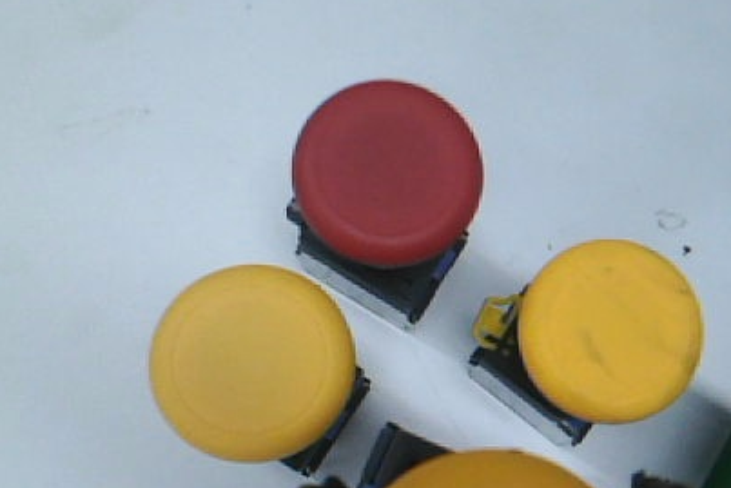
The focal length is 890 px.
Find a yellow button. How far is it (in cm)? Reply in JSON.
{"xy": [253, 354], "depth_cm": 16.9}
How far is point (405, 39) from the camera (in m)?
0.26
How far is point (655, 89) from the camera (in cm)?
27.2
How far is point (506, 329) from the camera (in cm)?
21.6
